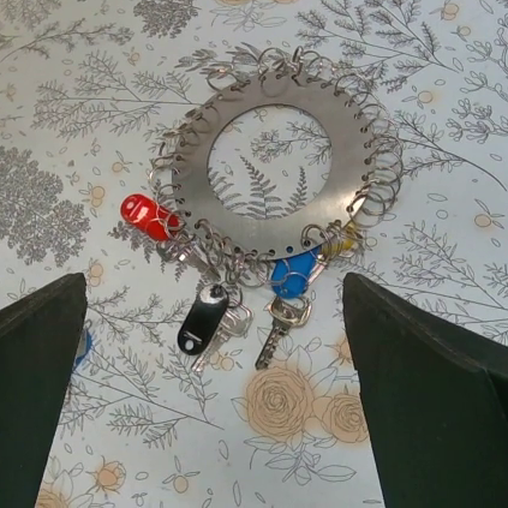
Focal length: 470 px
In a top-to-bottom list of what's in the photo, would the red key near 148,216 be placed after the black tag near 209,309?
Answer: No.
Moving the red key near 148,216 away from the photo's centre by pushing: which side is the pusher on, right or left?
Answer: Right.
